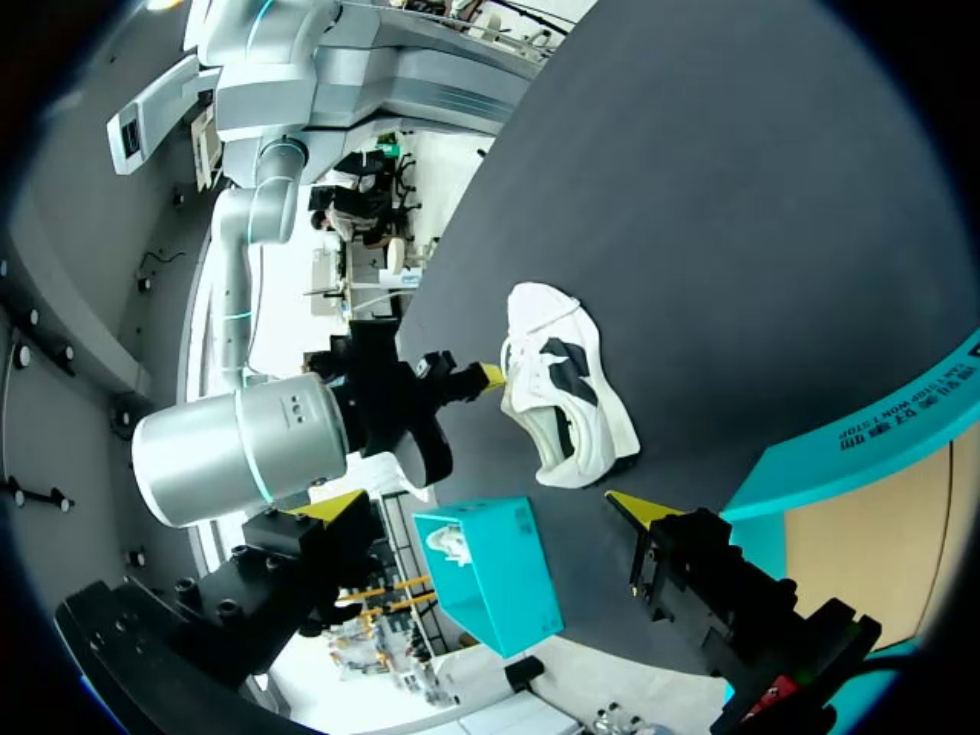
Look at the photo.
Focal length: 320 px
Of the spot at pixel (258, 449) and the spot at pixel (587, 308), the spot at pixel (587, 308) is lower.
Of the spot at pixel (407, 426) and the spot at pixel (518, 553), the spot at pixel (518, 553) is lower.
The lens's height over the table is 32.4 cm.
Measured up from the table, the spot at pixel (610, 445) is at 4.0 cm.
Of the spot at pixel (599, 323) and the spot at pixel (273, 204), the spot at pixel (599, 323) is lower.
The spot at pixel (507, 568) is 8.0 cm above the table.
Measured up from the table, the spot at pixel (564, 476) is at 9.8 cm.
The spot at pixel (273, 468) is 36.9 cm above the table.
